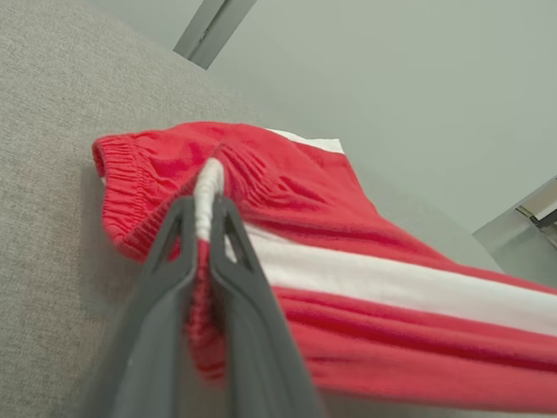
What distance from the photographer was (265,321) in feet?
0.242

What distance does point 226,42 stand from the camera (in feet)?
2.410

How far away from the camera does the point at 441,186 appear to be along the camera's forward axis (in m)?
1.129

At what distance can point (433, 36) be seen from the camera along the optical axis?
0.834 metres

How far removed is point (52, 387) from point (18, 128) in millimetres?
133

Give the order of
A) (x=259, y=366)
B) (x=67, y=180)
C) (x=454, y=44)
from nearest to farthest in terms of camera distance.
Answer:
(x=259, y=366) → (x=67, y=180) → (x=454, y=44)

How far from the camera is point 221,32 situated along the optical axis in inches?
28.33

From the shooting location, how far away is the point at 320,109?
2.900 feet

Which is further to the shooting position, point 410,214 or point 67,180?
point 410,214

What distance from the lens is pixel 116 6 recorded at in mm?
634

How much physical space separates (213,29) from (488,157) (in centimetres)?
74.1

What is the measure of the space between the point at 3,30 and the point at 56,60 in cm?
3.8

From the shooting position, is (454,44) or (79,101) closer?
(79,101)

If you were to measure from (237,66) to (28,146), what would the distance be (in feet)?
2.055

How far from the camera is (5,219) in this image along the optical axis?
16.2 cm

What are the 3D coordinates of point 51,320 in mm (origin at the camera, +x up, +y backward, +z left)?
(-46, -154, 90)

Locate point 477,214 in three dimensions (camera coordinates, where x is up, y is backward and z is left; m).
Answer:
(-0.013, -1.240, -0.524)

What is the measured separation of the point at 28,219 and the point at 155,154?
66mm

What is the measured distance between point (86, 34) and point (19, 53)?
8.8 centimetres

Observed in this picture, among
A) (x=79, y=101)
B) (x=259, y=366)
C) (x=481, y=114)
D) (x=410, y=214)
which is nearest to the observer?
(x=259, y=366)

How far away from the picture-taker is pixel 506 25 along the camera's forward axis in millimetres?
860

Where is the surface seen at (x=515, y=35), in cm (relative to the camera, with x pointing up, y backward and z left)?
(33.6, -87.8, -44.9)
